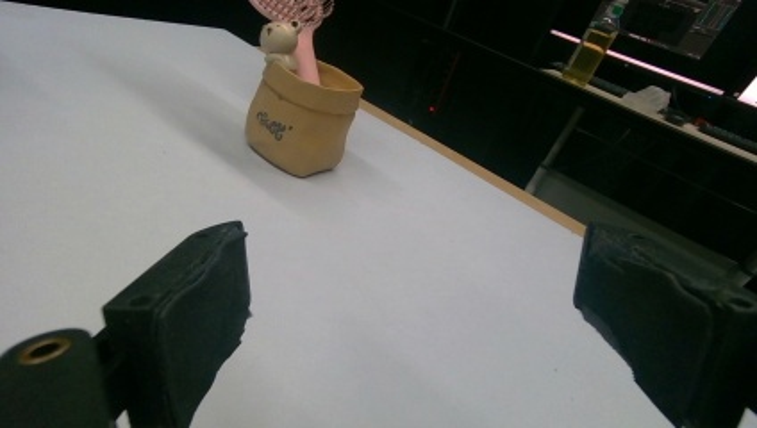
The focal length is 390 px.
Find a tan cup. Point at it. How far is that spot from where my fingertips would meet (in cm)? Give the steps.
Where the fingertips would meet: pixel (408, 236), depth ≈ 11.2 cm
Tan cup: pixel (300, 115), depth ≈ 28.6 cm
Ahead = object depth - fingertip depth = 28.6 - 11.2 = 17.4 cm
Right of the fingertips ≈ -6.5 cm
Down from the fingertips ≈ -7.9 cm
Straight-line distance = √(ahead² + right² + down²) = √(17.4² + (-6.5)² + (-7.9)²) = 20.2 cm
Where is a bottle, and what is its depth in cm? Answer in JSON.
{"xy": [602, 29], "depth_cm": 107.9}
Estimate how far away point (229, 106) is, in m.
0.386
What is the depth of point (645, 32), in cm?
130.9
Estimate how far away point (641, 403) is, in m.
0.223
